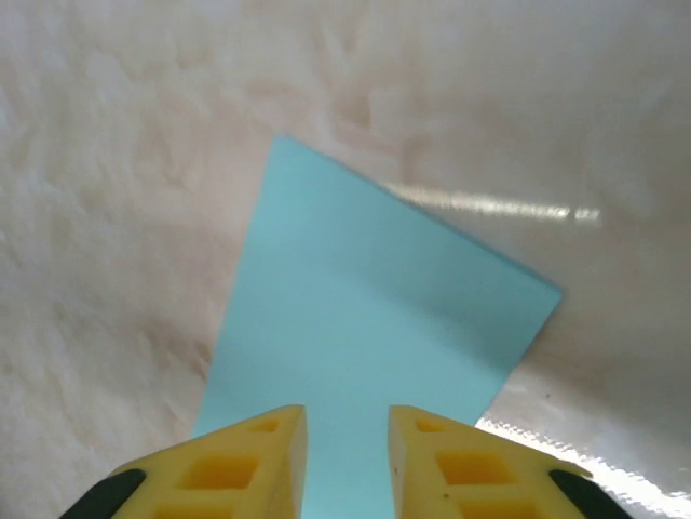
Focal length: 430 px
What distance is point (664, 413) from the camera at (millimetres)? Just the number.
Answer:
92
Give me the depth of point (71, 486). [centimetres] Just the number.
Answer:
27.5
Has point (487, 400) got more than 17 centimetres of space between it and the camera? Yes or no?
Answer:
No
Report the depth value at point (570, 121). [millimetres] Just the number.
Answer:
92
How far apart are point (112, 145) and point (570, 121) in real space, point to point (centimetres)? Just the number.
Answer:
18.0
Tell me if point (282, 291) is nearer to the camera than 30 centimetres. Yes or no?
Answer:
Yes
